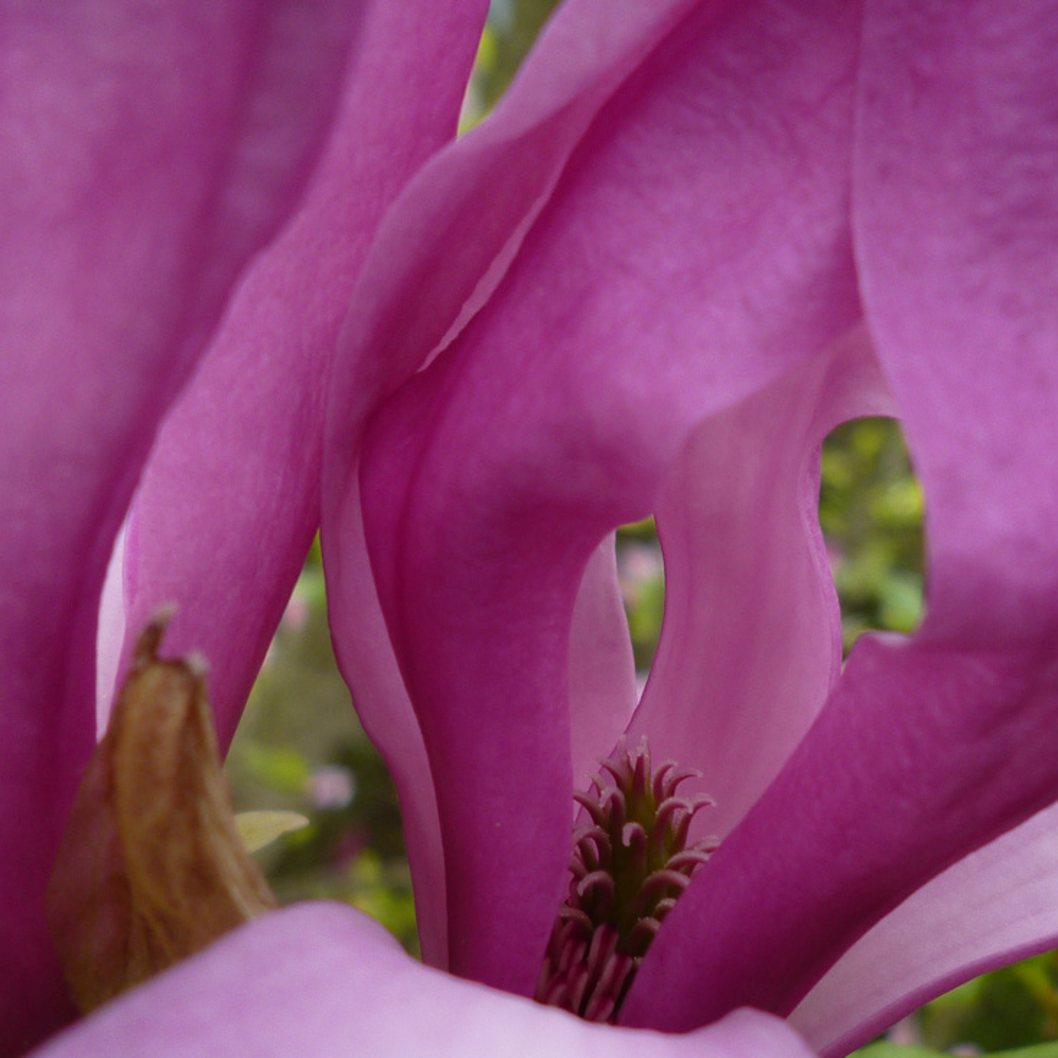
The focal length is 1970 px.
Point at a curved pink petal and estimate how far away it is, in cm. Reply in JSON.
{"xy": [749, 585], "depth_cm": 14.6}
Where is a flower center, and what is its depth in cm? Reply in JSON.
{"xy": [621, 882], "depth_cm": 15.0}
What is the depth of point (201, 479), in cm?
12.9
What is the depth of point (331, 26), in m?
0.104
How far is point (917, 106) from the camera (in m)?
0.113
